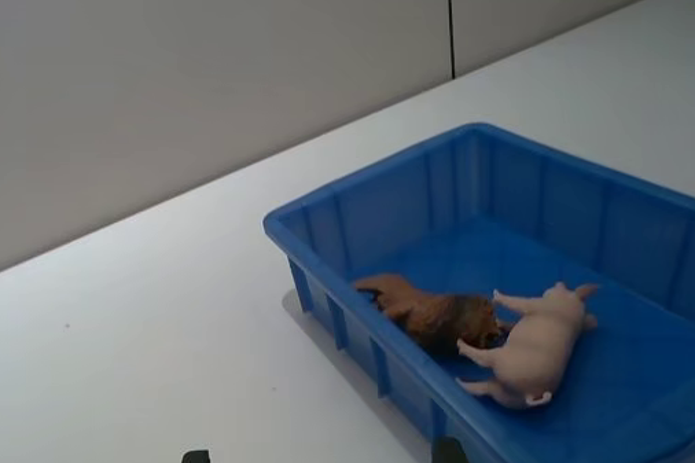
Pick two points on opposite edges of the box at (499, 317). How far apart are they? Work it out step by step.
Real span ≈ 17.9 cm
Edge pixels: (400, 409), (648, 183)
Span in pixels = √((648 − 400)² + (409 − 183)²) = 336 px
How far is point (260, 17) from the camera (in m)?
0.515
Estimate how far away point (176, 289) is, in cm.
42.1
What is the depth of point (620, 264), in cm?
31.8
